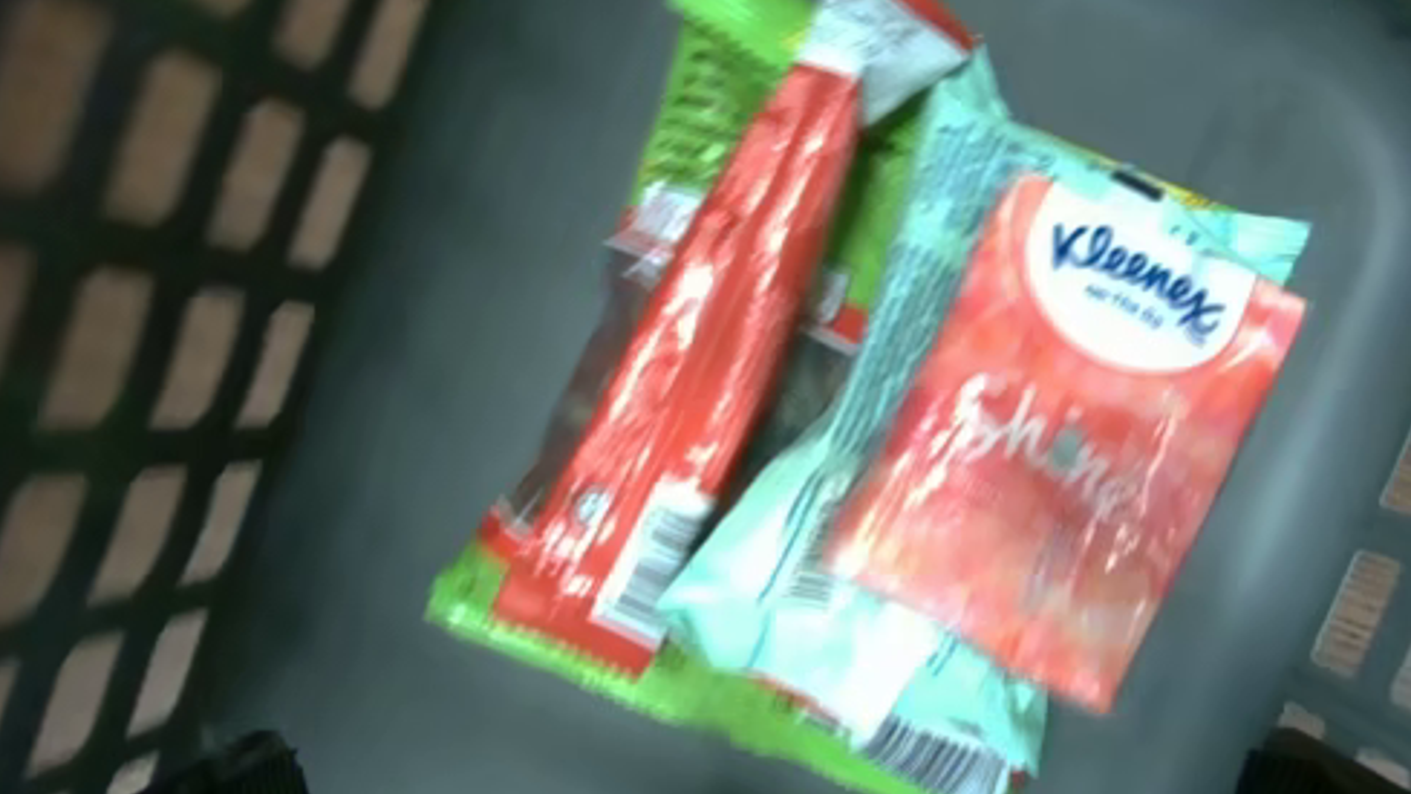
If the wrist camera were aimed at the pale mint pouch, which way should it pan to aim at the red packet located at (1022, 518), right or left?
right
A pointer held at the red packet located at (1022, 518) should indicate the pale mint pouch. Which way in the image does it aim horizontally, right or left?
left
